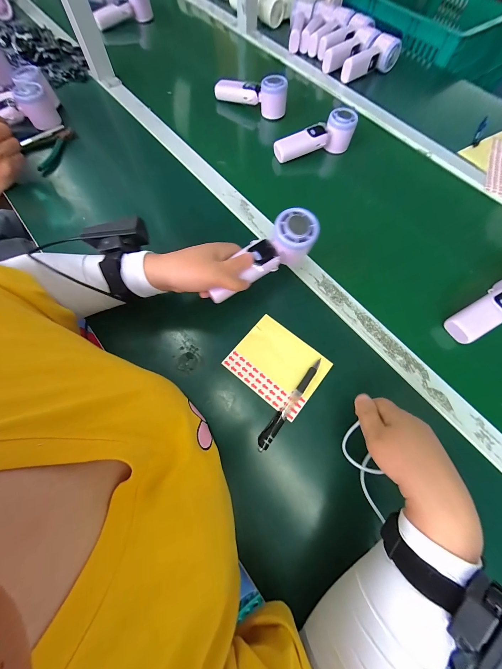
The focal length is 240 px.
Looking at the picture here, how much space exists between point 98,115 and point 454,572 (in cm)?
98.2

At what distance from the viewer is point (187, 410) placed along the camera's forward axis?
9.98 inches

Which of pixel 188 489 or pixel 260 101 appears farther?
pixel 260 101

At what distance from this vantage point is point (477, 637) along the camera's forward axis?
144 millimetres

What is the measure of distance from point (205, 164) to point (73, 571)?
1.964 ft

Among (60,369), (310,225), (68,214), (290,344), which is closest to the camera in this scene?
(60,369)

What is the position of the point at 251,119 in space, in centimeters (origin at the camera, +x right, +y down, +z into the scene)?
(0.0, -52.4, 57.9)

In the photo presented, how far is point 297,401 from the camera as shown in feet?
1.027

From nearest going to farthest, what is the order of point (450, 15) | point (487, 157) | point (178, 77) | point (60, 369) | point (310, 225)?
point (60, 369)
point (310, 225)
point (487, 157)
point (178, 77)
point (450, 15)

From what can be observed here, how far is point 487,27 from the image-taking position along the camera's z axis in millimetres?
621

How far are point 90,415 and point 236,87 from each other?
2.383ft

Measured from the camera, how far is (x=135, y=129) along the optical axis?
561mm

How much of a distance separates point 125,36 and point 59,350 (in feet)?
3.384

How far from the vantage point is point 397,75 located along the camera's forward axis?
2.400ft

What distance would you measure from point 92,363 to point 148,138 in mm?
576

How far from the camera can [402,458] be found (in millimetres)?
206

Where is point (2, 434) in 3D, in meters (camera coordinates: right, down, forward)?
(-0.154, 0.062, 0.148)

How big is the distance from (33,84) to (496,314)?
2.975 ft

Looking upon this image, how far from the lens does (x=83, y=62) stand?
1.908ft

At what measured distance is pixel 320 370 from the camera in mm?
329

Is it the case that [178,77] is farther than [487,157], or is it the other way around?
[178,77]

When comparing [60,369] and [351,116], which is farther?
[351,116]

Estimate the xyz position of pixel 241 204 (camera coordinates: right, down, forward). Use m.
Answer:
(-0.018, -0.239, 0.440)
